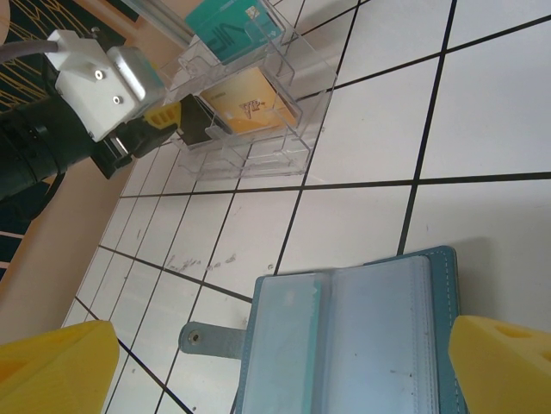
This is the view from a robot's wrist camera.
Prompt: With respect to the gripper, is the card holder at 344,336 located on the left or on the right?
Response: For the card holder at 344,336, it's right.

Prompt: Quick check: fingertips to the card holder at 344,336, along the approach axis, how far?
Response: Close to 70 mm.

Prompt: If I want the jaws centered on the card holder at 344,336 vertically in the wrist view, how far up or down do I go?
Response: Shift 75 mm down to line up.

